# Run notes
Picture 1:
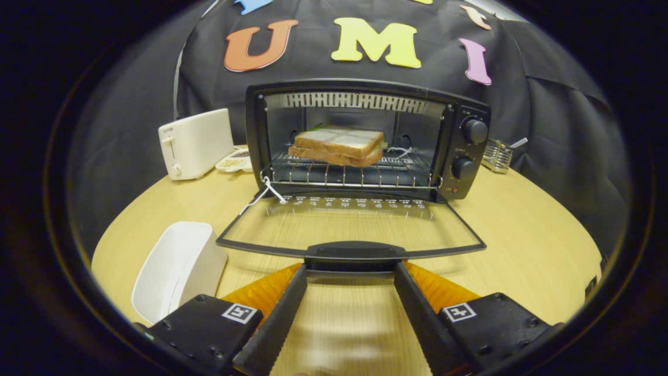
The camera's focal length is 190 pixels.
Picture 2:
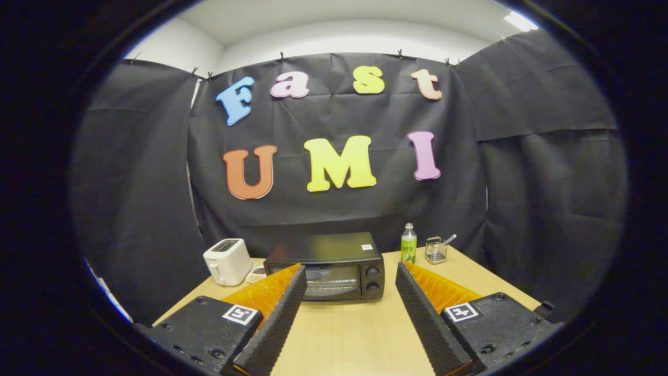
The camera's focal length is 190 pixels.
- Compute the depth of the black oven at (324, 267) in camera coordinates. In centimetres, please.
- approximately 45.7 cm
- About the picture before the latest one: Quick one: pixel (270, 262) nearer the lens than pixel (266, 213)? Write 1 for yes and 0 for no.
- 1
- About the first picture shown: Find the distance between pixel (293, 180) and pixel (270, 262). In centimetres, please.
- approximately 13.4 cm
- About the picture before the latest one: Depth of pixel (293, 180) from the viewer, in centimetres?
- approximately 26.3 cm
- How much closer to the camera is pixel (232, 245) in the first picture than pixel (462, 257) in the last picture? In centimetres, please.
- 48.1 cm
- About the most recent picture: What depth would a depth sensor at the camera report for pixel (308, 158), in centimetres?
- approximately 95.1 cm
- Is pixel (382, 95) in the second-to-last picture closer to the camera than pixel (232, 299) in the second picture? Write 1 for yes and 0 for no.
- 0
